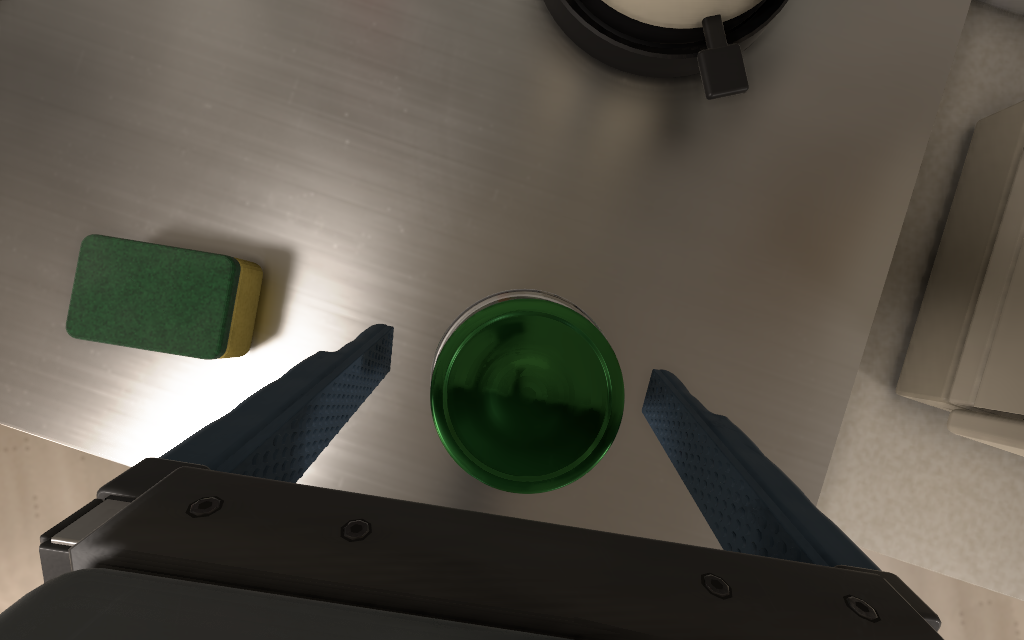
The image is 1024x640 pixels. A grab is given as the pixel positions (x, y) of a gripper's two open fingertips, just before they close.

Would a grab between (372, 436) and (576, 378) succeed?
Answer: No

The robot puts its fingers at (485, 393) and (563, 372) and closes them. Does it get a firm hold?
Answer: No

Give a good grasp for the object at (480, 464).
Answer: [[422, 411], [625, 354]]

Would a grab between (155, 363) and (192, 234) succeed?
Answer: Yes

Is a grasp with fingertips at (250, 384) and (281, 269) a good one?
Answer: No

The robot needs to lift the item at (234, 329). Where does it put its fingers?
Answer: [[170, 364], [193, 235]]

